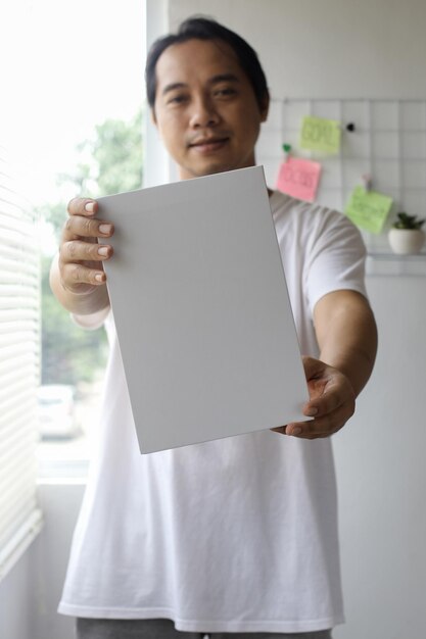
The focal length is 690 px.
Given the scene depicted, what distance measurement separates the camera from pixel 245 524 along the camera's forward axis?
1144 mm

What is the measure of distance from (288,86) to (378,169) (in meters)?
0.31

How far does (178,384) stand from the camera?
0.84 metres

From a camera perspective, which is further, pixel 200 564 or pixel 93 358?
pixel 93 358

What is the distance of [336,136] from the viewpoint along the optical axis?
1.72 metres

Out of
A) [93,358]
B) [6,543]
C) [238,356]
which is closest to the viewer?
[238,356]

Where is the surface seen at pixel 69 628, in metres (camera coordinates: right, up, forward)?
(-0.35, -0.77, 1.71)

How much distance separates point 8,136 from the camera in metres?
1.42

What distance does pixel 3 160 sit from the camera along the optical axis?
1365 mm

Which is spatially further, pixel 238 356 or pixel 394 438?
pixel 394 438

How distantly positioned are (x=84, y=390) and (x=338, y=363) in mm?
1171

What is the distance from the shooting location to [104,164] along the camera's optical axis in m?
1.95

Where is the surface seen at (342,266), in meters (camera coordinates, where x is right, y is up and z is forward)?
(0.22, 0.09, 1.15)

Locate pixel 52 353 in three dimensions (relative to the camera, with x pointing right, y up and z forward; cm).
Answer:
(-47, -10, 201)

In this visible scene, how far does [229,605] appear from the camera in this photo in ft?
3.73

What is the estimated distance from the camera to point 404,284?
1.75m

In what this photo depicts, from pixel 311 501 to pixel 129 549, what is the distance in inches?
12.7

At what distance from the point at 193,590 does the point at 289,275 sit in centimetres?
56

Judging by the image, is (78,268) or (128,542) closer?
(78,268)

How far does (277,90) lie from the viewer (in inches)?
67.9

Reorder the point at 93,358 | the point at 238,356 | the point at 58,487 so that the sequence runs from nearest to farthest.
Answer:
the point at 238,356 < the point at 58,487 < the point at 93,358

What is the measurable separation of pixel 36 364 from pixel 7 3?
32.2 inches

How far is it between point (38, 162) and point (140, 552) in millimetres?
1113
